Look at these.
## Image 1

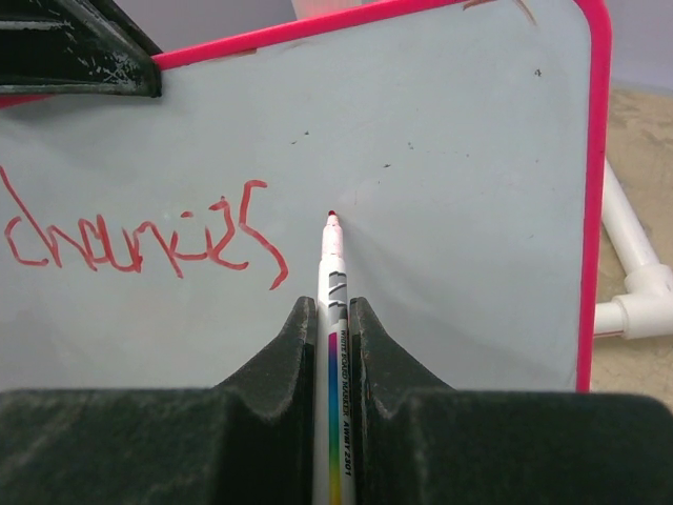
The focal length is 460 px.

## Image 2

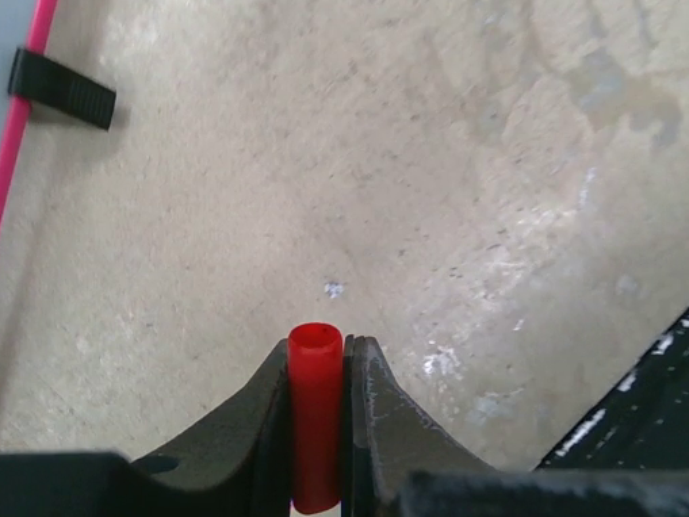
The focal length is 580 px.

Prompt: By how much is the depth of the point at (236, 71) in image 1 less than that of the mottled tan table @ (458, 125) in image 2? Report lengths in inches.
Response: 1 in

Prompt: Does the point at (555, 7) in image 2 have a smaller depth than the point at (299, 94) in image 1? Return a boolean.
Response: false

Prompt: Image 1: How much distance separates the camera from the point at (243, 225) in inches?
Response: 8 in

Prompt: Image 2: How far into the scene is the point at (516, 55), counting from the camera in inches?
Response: 8 in

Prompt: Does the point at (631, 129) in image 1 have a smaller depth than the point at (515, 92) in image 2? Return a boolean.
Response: false

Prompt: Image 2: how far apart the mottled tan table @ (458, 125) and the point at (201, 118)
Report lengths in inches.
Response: 3 in

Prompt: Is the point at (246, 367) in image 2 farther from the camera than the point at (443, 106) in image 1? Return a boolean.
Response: true

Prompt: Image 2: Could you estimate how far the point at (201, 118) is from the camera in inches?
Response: 7 in

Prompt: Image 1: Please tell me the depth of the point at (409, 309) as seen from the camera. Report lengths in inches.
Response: 8 in

